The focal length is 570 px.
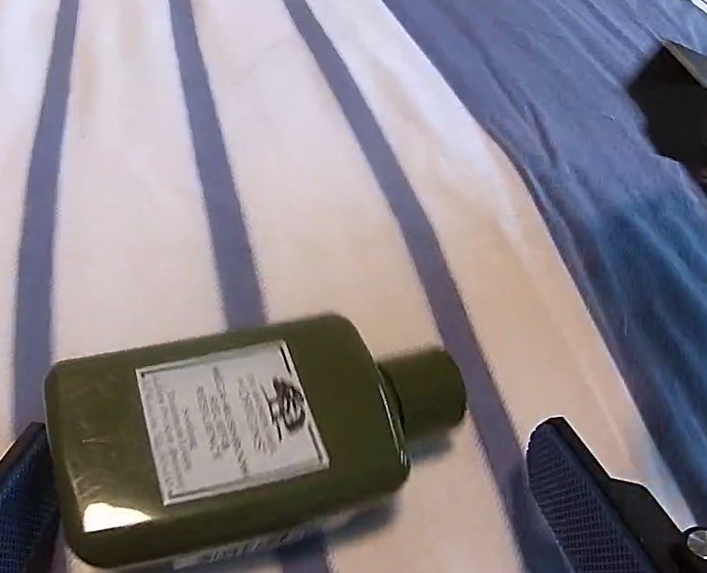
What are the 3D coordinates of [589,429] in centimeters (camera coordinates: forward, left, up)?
(13.8, -6.2, -3.8)

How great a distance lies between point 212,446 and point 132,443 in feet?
0.045

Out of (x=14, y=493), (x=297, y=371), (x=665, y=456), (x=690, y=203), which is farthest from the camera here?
(x=690, y=203)

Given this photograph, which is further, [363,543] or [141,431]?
[363,543]

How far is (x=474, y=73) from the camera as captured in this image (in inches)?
9.13

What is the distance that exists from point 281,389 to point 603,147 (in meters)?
0.185

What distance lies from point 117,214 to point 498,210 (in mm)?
117

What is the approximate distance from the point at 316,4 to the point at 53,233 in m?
0.170

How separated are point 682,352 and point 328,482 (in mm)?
129

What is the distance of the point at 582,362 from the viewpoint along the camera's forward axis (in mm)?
151

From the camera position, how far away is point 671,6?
1.459 ft

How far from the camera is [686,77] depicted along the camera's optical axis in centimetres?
13.8

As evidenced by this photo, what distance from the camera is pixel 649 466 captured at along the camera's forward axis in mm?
134

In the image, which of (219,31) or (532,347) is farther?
(219,31)

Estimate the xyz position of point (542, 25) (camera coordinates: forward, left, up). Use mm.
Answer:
(288, -110, 146)

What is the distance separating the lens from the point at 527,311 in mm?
158

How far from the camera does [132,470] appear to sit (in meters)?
0.087

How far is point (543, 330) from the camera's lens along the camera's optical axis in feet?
0.508

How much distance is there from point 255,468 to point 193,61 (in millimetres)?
166

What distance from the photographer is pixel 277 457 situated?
0.095 meters

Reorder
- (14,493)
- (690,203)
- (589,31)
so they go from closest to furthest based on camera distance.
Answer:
(14,493) < (690,203) < (589,31)

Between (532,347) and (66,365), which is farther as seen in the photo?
(532,347)

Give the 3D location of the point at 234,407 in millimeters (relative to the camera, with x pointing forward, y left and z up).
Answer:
(99, 21, -22)
